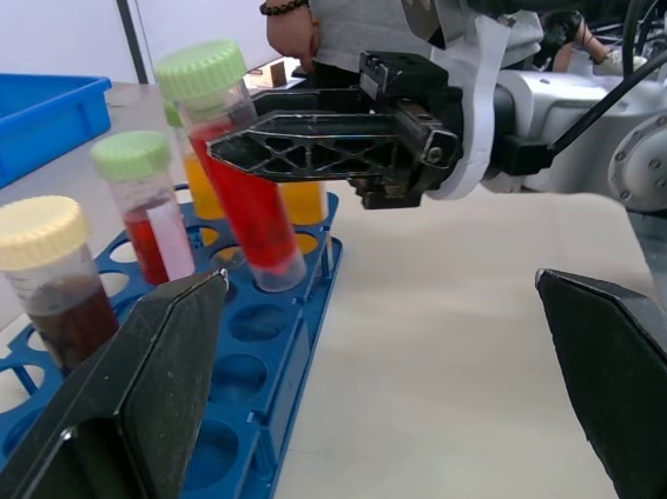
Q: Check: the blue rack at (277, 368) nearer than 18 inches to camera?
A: yep
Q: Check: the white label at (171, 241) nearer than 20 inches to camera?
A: yep
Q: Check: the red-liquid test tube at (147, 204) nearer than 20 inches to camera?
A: yep
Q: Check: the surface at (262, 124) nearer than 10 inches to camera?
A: yep
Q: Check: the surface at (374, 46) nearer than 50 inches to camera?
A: yep
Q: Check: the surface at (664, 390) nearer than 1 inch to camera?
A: nope
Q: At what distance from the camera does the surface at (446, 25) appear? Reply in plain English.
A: The camera is 7.4 inches from the surface at (446, 25).
